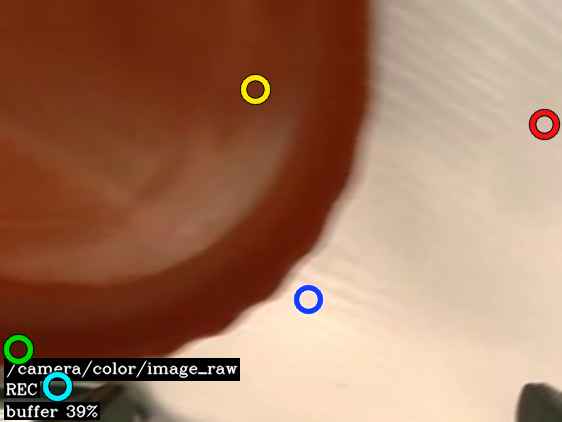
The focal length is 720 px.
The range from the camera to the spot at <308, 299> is 195 mm.
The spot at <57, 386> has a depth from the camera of 206 mm.
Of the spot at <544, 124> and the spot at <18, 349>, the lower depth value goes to the spot at <544, 124>.
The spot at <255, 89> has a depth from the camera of 162 mm.
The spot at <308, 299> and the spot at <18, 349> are 82 mm apart.
